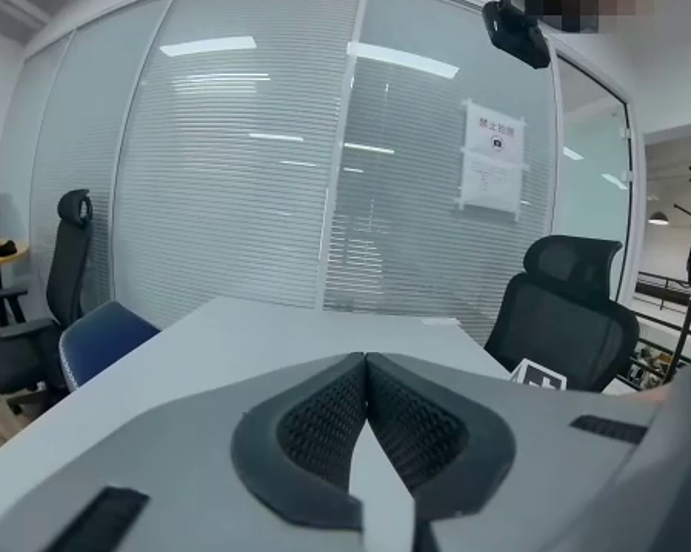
- The point at (x=470, y=223) — depth? In millimetres, please.
- 872 millimeters or so.
- depth of the point at (x=467, y=65)
In millimetres, please.
- Roughly 691 millimeters from the viewpoint.
- the depth at the point at (x=530, y=152)? In millimetres, please.
- That's 786 millimeters.
- Give the depth of the point at (x=450, y=286) relative to the camera. In millimetres, please.
- I'd say 938 millimeters.
- I'd like the distance from the camera to the point at (x=365, y=277). In millimetres, please.
- About 926 millimeters from the camera.
- Straight-line distance, the point at (x=467, y=65) to the point at (x=470, y=223)? In millimetres, please.
- It's about 734 millimeters.
- Please report the distance between the lens and the point at (x=473, y=288). In millimetres, please.
- About 941 millimeters from the camera.
